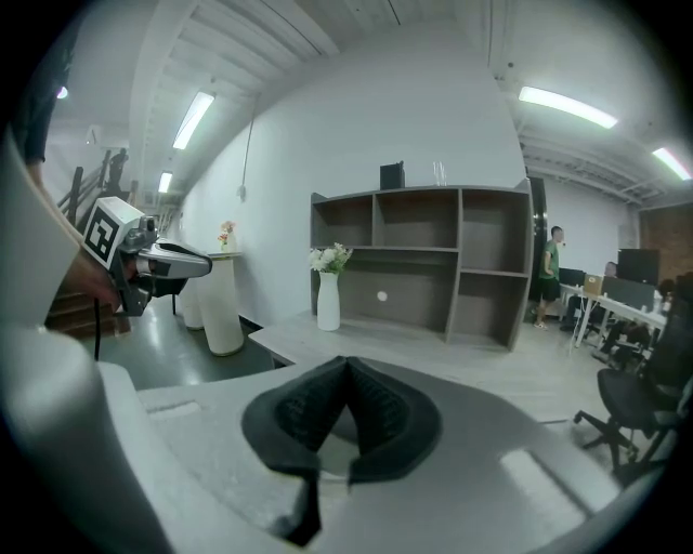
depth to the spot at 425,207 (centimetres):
62.4
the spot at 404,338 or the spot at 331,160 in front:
spot at 404,338
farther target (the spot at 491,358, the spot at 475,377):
spot at 491,358
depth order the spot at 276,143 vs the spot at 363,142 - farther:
spot at 276,143
